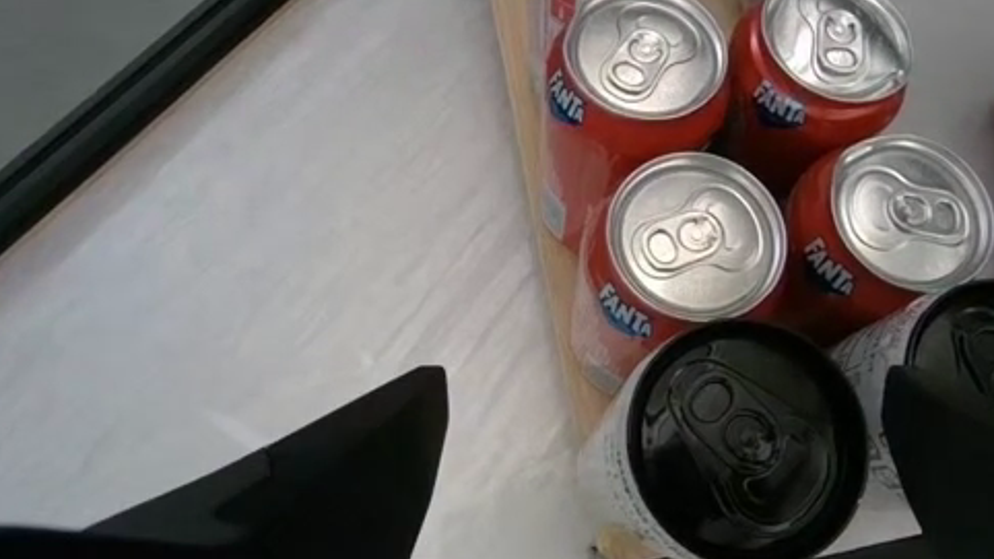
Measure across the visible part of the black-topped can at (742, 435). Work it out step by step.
Real size ~ 5.6 cm
Edge pixels: (676, 557), (797, 337)
Size in pixels = sqrt((797 - 676)**2 + (557 - 337)**2) = 251 px
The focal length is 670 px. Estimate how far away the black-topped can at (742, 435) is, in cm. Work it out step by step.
Depth = focal length * real size / size in pixels = 670 * 5.6 / 251 = 14.9 cm
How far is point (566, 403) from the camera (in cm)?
34.0
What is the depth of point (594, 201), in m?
0.25
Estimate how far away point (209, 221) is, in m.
0.35
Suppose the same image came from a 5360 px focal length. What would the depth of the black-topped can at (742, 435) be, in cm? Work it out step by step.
Depth = focal length * real size / size in pixels = 5360 * 5.6 / 251 = 119.6 cm
